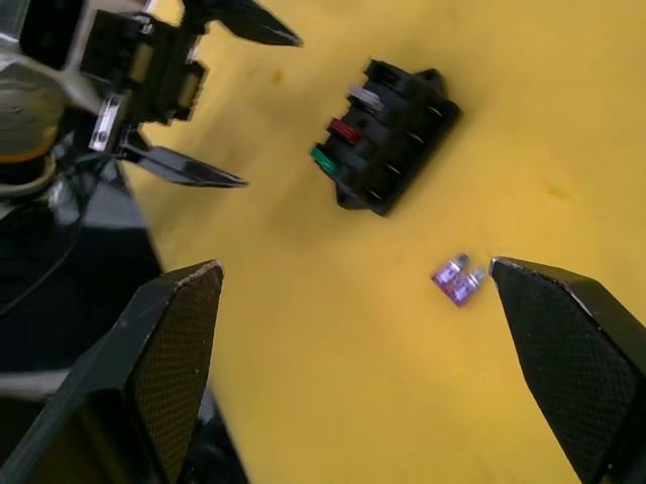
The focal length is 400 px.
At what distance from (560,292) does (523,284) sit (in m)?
0.013

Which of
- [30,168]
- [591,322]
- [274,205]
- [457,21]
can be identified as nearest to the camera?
[591,322]

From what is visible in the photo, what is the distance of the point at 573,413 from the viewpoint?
0.235 feet

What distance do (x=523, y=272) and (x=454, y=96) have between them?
139 millimetres

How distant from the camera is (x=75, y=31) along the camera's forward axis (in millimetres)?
193

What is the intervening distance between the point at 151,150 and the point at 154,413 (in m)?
0.184

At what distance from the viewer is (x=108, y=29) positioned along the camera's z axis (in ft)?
0.656

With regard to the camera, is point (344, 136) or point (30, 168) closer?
point (344, 136)

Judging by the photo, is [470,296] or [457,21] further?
[457,21]

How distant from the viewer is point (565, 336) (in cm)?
7.2

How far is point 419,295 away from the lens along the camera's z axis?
18.2 cm

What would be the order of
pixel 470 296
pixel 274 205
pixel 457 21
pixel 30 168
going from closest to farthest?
pixel 470 296 → pixel 457 21 → pixel 274 205 → pixel 30 168

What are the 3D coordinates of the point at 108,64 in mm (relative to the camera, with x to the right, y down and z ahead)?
(-112, -92, 203)

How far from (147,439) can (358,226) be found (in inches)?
6.49

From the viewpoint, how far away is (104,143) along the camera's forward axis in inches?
8.24

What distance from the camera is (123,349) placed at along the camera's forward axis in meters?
0.061

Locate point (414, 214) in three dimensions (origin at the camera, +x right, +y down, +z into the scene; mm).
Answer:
(45, -12, 195)

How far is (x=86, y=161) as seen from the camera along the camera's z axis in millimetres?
378

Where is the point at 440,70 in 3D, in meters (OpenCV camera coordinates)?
(0.062, -0.089, 0.206)

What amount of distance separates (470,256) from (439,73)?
0.309ft

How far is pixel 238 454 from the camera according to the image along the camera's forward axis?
9.34 inches

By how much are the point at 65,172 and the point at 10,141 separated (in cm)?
9.8

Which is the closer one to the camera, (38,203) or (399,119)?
(399,119)
